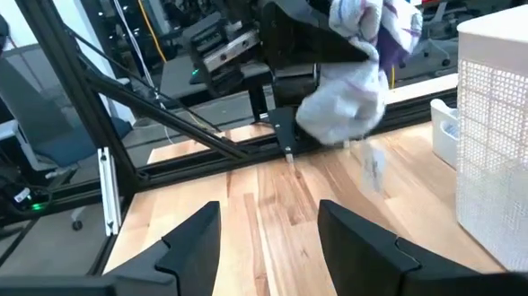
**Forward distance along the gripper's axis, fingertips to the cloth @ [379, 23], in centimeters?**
10.7 centimeters

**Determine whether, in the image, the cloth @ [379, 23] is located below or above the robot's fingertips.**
above

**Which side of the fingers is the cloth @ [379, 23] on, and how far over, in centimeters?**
right: 7.4 centimeters

